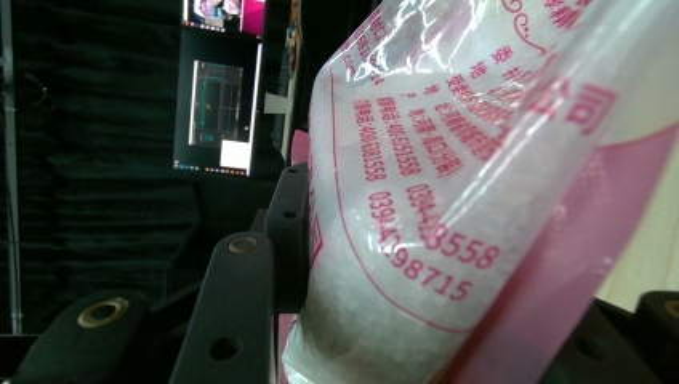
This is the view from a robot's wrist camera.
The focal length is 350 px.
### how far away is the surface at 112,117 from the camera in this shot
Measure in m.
2.102 m

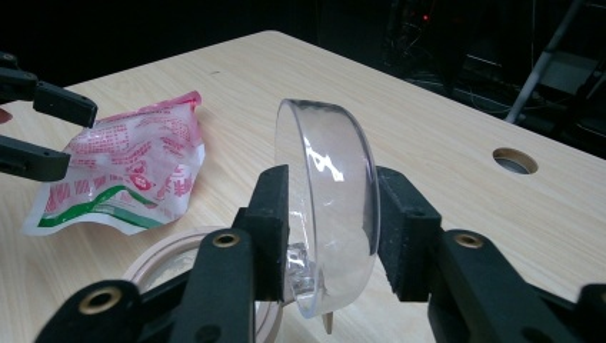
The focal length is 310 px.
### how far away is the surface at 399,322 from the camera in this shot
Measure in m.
0.229 m

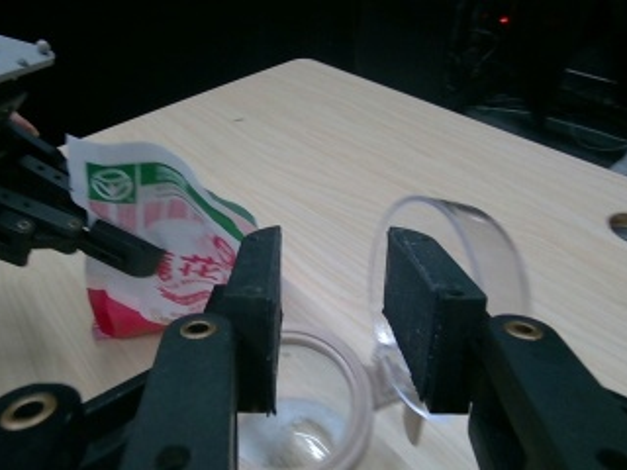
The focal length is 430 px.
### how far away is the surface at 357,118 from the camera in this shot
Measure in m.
0.564 m

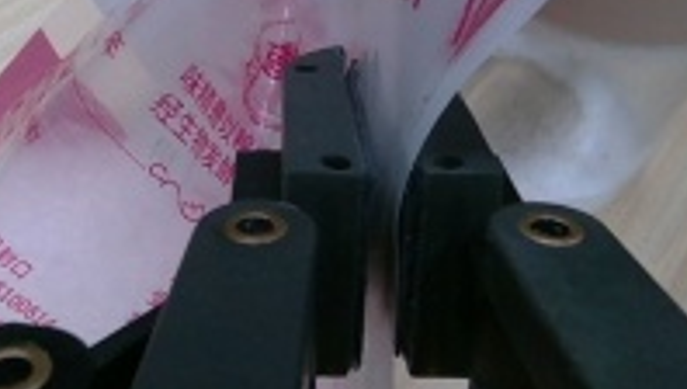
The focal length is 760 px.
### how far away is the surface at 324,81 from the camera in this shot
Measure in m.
0.099 m

